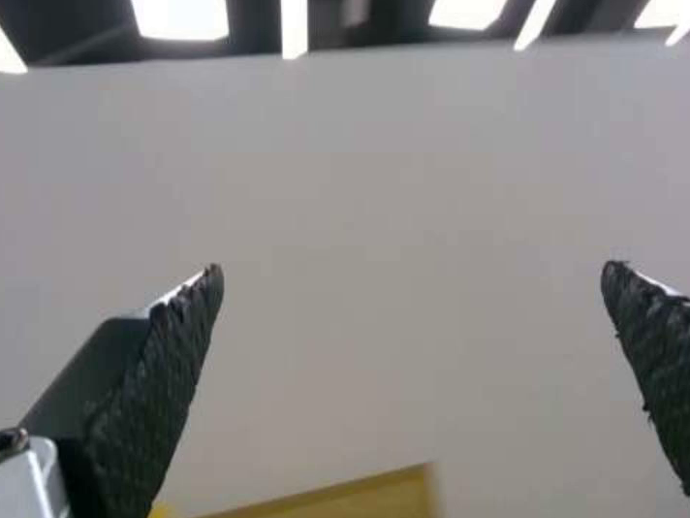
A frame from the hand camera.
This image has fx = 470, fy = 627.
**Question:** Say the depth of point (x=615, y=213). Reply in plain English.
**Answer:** Estimated at 1.93 meters.

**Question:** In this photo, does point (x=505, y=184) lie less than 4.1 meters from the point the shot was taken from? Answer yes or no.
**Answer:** Yes.

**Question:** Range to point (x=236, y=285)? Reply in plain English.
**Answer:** 1.72 meters from the camera.

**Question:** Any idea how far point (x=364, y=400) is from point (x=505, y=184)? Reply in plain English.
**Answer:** Around 0.89 meters.

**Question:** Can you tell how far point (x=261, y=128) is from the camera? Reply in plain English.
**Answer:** It's 1.90 meters away.

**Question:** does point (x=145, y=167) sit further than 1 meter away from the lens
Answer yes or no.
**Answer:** Yes.

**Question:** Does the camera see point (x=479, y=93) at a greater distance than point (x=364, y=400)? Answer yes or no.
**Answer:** Yes.

